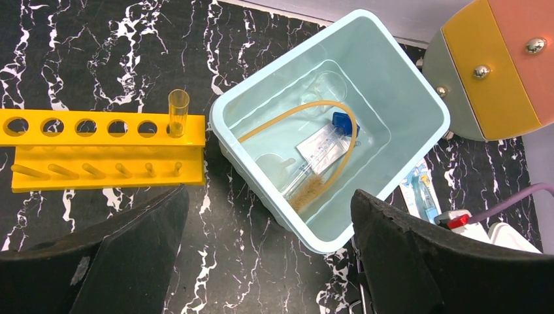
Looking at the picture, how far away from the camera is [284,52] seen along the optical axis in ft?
1.68

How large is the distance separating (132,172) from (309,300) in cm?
32.2

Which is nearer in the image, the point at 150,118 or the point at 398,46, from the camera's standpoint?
the point at 150,118

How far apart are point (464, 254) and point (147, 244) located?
0.10 meters

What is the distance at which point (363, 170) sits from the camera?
18.07 inches

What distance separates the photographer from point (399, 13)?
553 millimetres

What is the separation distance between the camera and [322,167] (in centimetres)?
47.4

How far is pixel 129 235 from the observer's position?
89mm

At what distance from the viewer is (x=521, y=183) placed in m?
0.62

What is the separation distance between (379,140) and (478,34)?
227mm

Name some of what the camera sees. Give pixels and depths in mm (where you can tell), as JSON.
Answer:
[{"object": "teal bin", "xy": [287, 60], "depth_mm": 339}, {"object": "brush", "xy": [307, 191], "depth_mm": 449}, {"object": "yellow holed rack", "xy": [98, 147]}, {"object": "blue-capped tube", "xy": [326, 140], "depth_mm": 490}, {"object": "glass dish", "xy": [330, 85]}]

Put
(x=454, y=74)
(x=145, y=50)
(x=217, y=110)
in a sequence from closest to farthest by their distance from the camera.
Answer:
(x=217, y=110) < (x=145, y=50) < (x=454, y=74)

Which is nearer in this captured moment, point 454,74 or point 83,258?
point 83,258

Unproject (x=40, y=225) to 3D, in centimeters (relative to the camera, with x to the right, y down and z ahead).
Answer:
(-29.3, 8.3, 35.4)

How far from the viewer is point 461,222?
31.8 cm

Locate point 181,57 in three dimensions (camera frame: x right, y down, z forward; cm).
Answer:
(-14.5, -16.5, 45.4)

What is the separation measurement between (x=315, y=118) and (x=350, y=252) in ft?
0.77

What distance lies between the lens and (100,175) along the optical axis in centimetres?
36.3
